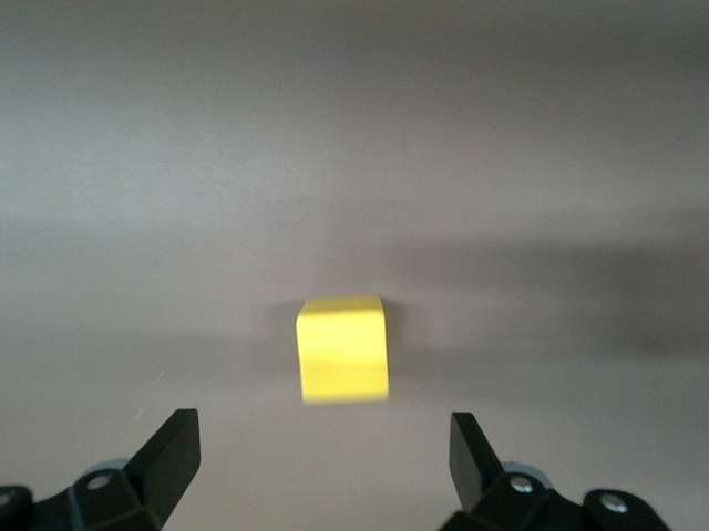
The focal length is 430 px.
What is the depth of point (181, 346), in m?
0.29
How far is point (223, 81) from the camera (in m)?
0.27
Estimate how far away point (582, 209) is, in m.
0.27
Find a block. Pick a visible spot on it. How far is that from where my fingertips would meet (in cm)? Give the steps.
Where the fingertips would meet: pixel (329, 423), depth: about 16.4 cm
Block: pixel (342, 349), depth: about 23.5 cm
Forward = object depth - fingertip depth = 23.5 - 16.4 = 7.1 cm
Right of the fingertips: about 0.3 cm
Down from the fingertips: about -1.5 cm
Straight-line distance = sqrt(forward^2 + right^2 + down^2) = sqrt(7.1^2 + 0.3^2 + (-1.5)^2) = 7.3 cm
